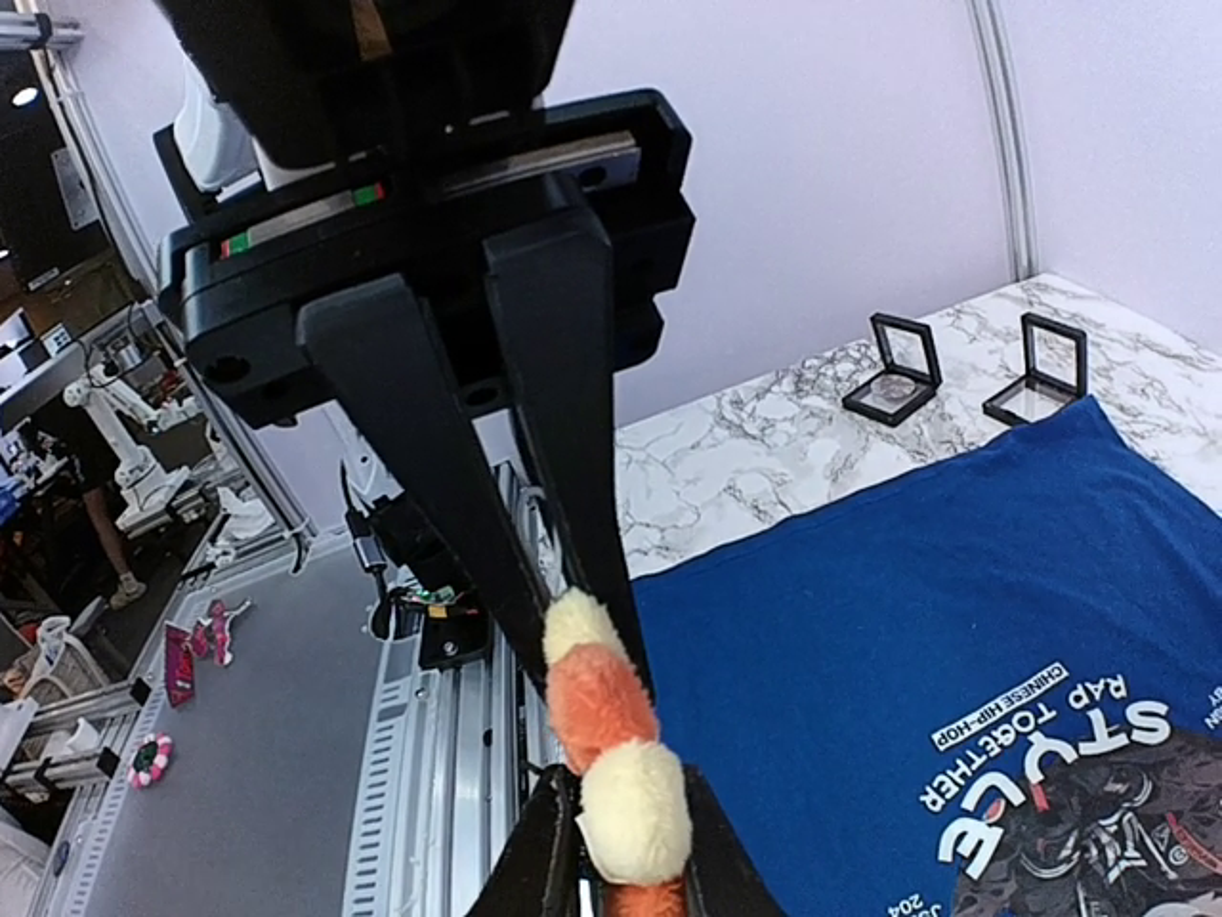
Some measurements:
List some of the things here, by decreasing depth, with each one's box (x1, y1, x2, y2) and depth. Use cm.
- pink toy: [191, 600, 252, 667], 68.2 cm
- pink toy: [128, 734, 174, 789], 50.9 cm
- blue t-shirt: [636, 399, 1222, 917], 32.7 cm

